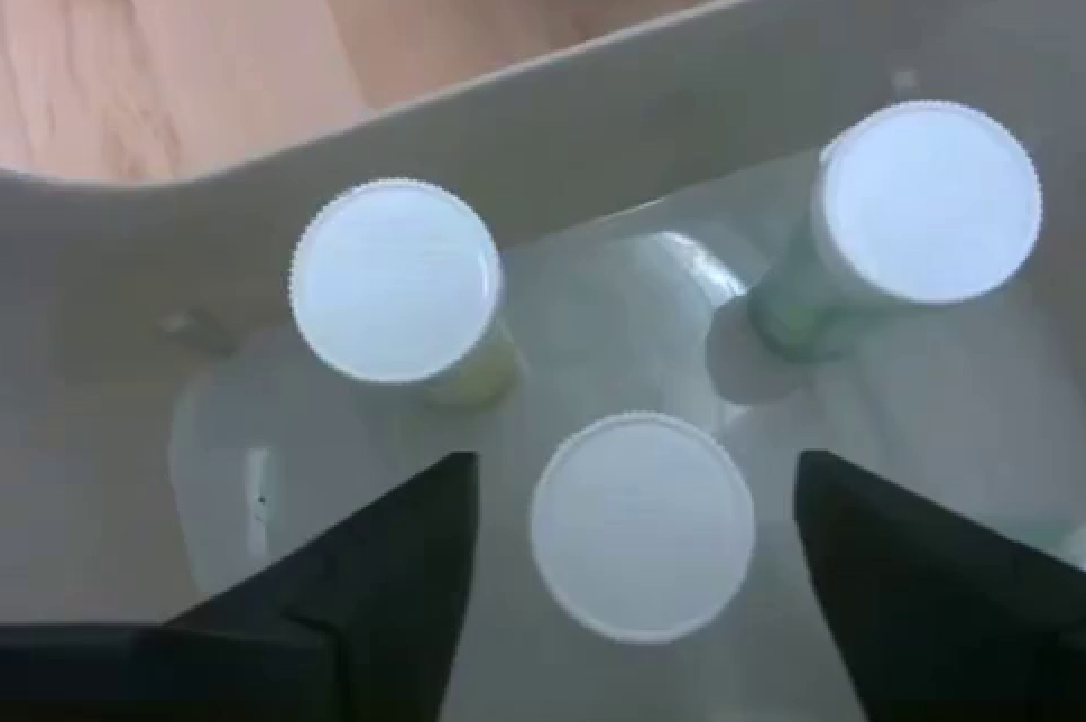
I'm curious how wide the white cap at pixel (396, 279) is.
~28 millimetres
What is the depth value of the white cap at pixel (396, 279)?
~96 millimetres
